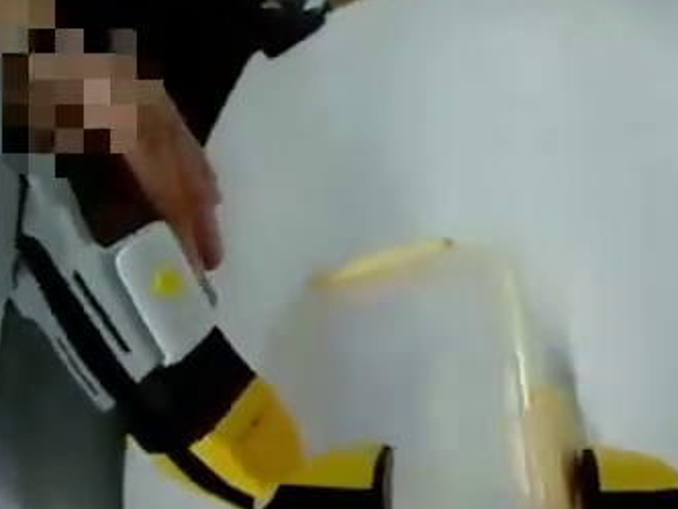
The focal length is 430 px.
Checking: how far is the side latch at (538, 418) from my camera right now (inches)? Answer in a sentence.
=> The side latch at (538, 418) sits 6.4 in from the camera.
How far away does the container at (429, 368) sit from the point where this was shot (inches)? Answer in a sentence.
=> From where the picture was taken, the container at (429, 368) is about 8.1 in away.
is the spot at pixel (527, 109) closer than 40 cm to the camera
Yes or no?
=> Yes
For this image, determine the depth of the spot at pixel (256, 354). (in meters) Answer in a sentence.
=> The camera is separated from the spot at pixel (256, 354) by 0.283 m.
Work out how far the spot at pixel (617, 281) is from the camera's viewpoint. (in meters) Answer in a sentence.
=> From the viewpoint of this photo, the spot at pixel (617, 281) is 0.169 m away.
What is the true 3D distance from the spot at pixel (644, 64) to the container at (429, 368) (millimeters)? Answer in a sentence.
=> A straight line from the spot at pixel (644, 64) to the container at (429, 368) would be 245 mm long.
